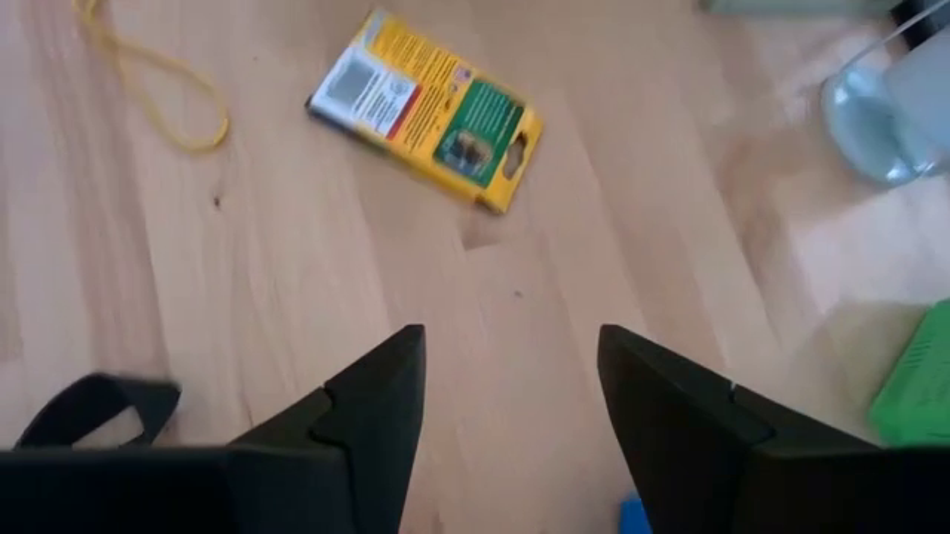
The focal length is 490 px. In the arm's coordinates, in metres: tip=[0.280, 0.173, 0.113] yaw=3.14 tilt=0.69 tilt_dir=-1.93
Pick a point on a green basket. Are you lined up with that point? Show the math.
Green basket: pixel (909, 416)
Spot straight below the gripper: (418, 377)
Gap right in the image ≈ 0.290 m
Gap up in the image ≈ -0.020 m
Image right, in the arm's axes = (cos(yaw), sin(yaw)) = (cos(3.14), sin(3.14)) = (-1.000, 0.002)
Image up, in the arm's axes = (-sin(yaw), cos(yaw)) = (-0.002, -1.000)
Move = gap right × image right + gap up × image up = 0.290 × (-1.000, 0.002) + (-0.020) × (-0.002, -1.000) = (-0.290, 0.021) m
Target = tip + move = (0.280, 0.173) + (-0.290, 0.021) = (-0.010, 0.194) m
Length of the move = √((-0.290)² + 0.021²) = 0.291 m
Lined up (within 0.02 m)? 0.291 ≥ 0.02, so no
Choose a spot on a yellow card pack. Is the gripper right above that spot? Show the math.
Yellow card pack: pixel (404, 94)
Spot straight below the gripper: (418, 377)
Gap right in the image ≈ -0.013 m
Gap up in the image ≈ 0.145 m
Image right, in the arm's axes = (cos(yaw), sin(yaw)) = (cos(3.14), sin(3.14)) = (-1.000, 0.002)
Image up, in the arm's axes = (-sin(yaw), cos(yaw)) = (-0.002, -1.000)
Move = gap right × image right + gap up × image up = -0.013 × (-1.000, 0.002) + 0.145 × (-0.002, -1.000) = (0.013, -0.145) m
Target = tip + move = (0.280, 0.173) + (0.013, -0.145) = (0.293, 0.028) m
Length of the move = √(0.013² + (-0.145)²) = 0.146 m
Lined up (within 0.02 m)? 0.146 ≥ 0.02, so no
